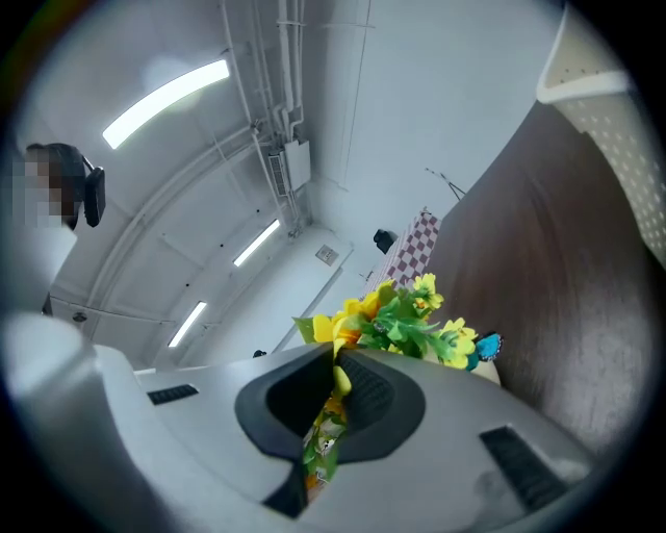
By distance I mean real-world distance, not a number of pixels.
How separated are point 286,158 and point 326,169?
846mm

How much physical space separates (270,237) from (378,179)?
2789mm

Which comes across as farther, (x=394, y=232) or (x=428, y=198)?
(x=394, y=232)

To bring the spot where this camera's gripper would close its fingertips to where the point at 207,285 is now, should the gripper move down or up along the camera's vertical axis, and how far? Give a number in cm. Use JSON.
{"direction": "down", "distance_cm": 42.6}

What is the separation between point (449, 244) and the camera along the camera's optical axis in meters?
0.434

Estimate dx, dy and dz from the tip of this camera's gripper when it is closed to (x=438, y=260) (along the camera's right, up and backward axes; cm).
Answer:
(34.7, 6.1, -34.6)

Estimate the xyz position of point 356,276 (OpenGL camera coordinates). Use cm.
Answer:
(61.3, -34.9, -416.3)

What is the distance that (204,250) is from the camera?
2405mm

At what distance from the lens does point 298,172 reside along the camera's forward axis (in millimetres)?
2548

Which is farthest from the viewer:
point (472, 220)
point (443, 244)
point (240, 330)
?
point (240, 330)

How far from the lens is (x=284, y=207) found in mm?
3405

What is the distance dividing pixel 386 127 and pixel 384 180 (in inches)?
31.65

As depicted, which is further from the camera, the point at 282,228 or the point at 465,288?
the point at 282,228

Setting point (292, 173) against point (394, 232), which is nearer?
point (292, 173)

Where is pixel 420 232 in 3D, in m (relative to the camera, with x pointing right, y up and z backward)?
(0.766, 0.270, -1.259)

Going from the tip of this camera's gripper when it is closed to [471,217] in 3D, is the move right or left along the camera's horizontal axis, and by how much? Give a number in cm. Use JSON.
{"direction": "right", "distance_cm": 40.9}

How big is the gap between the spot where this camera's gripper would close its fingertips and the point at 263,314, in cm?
408.6

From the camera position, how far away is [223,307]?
340.4cm

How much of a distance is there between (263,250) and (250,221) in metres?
0.974

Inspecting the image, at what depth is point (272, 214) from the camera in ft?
11.041

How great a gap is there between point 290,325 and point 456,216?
151.13 inches

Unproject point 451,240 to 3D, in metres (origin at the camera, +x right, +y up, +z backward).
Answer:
(0.375, 0.072, -0.430)

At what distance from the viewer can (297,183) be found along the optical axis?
273.0 centimetres

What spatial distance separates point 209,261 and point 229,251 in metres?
0.455

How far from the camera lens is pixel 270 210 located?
327.1 cm

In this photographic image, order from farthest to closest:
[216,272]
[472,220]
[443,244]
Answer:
[216,272] > [443,244] > [472,220]

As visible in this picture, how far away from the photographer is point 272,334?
347.1 cm
